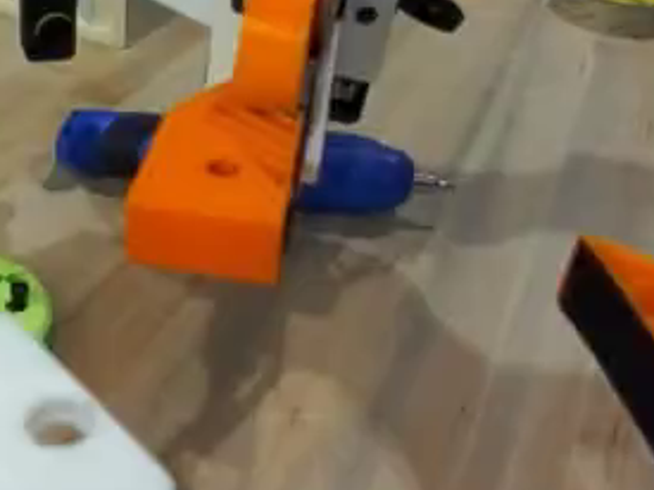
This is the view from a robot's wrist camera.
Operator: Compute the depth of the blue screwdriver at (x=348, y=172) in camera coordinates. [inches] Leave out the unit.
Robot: 19.0
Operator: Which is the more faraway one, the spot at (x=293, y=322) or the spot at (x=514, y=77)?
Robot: spot at (x=514, y=77)
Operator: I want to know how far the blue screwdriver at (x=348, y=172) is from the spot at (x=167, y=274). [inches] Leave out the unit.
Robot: 4.6
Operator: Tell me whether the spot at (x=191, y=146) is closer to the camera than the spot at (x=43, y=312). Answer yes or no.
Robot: yes
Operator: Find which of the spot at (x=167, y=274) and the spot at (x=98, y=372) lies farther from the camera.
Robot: spot at (x=167, y=274)
